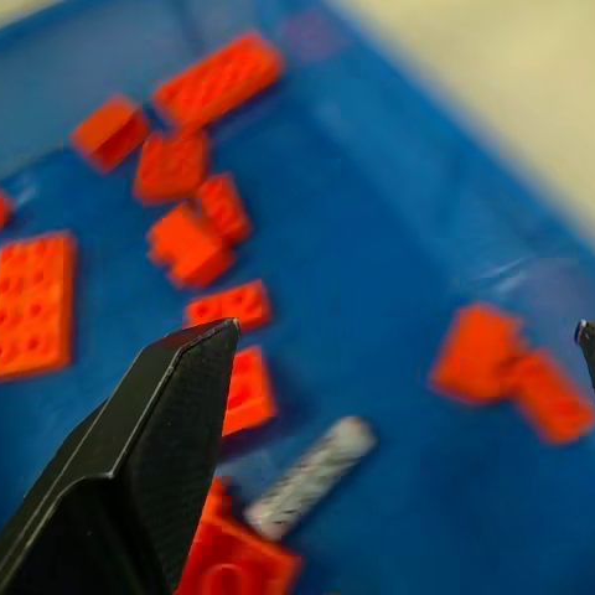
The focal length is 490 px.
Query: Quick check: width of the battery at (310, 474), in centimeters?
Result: 1.4 cm
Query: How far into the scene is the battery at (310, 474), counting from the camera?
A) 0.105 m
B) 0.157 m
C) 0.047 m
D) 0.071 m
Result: B) 0.157 m
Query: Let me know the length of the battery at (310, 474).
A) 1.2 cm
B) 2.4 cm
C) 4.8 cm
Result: C) 4.8 cm
